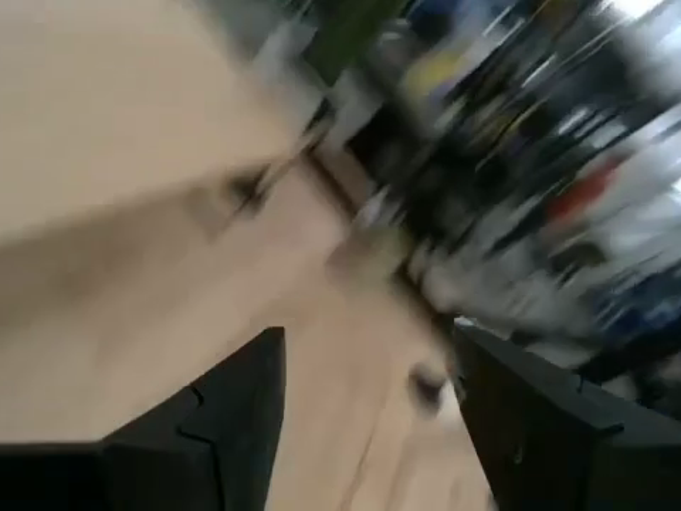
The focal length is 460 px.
From the look of it, the point at (x=142, y=78) is 279 mm from the camera.
Out of the point at (x=436, y=410) and the point at (x=135, y=351), the one further from the camera is the point at (x=436, y=410).
From the viewpoint of this photo, the point at (x=437, y=328) is 809 mm away.
Straight-line distance, the point at (x=224, y=259) to the point at (x=142, y=78): 231 mm.
In this image, the depth of the point at (x=134, y=391) is roughly 326 mm.
